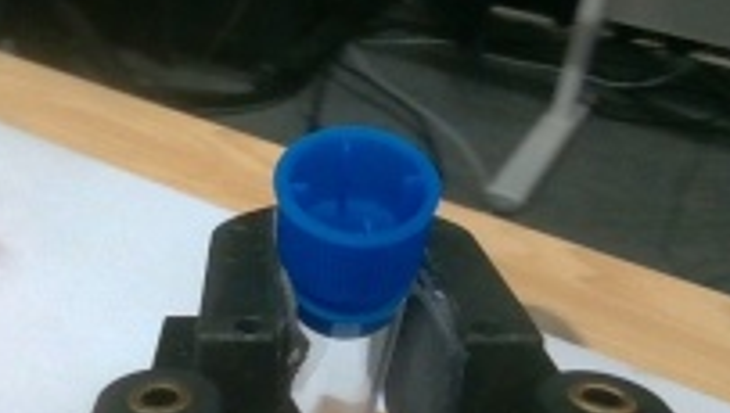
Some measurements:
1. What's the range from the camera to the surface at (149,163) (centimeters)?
48.0
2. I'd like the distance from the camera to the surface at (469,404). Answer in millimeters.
74
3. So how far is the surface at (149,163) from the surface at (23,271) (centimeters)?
13.6
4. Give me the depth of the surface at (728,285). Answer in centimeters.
139.6
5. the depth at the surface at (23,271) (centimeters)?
36.0
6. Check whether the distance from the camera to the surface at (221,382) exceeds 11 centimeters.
No
